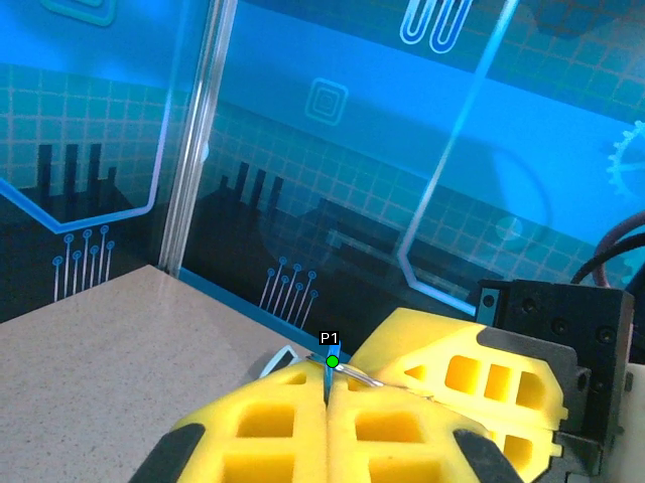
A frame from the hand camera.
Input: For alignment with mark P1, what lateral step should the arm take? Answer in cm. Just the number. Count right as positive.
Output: 0.1
